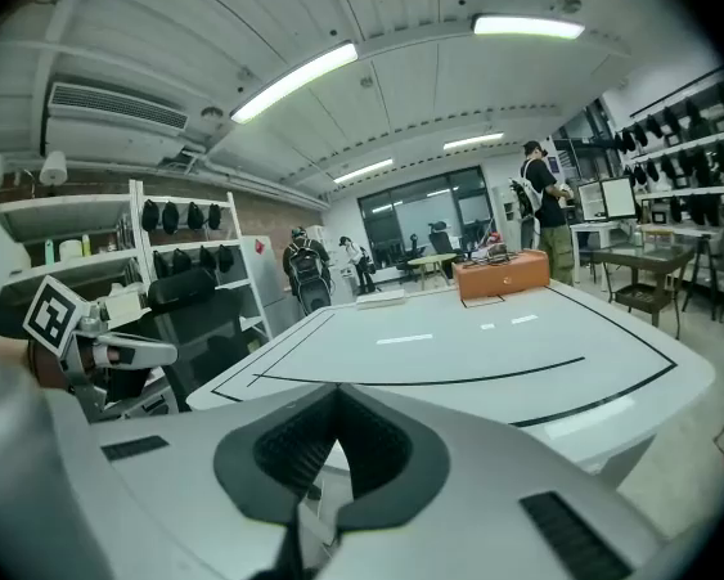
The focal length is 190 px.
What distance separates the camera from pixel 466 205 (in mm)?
4391

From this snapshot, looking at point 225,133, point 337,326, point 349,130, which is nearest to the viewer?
point 337,326

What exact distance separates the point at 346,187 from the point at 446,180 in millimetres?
2570

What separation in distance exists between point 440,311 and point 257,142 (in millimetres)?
3110

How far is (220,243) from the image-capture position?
1.504 m

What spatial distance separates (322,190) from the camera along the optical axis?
4.627 meters

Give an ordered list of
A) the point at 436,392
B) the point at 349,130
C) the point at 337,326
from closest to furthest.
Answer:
the point at 436,392 → the point at 337,326 → the point at 349,130

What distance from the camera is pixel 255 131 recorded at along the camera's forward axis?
1852 mm

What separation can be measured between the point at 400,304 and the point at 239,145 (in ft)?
9.975

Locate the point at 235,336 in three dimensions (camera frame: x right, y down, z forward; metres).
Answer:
(-0.654, 0.246, 0.879)

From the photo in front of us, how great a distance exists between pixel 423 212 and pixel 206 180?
456.9 centimetres

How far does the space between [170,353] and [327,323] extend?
1.429 feet

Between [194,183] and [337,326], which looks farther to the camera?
[194,183]

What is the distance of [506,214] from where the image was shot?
371.9 cm

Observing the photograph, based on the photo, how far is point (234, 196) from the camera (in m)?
2.476

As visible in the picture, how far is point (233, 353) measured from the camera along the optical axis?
33.30 inches

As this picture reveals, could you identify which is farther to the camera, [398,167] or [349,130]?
[398,167]

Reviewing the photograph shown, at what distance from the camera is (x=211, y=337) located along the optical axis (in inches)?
31.17

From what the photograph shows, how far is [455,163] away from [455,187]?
58.7 cm

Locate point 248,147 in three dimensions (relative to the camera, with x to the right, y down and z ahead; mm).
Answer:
(-1557, -2036, 2098)

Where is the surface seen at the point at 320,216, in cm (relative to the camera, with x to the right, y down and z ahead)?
(-113.5, -206.8, 516.8)

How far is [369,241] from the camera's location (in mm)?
5028

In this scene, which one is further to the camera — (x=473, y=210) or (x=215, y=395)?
(x=473, y=210)
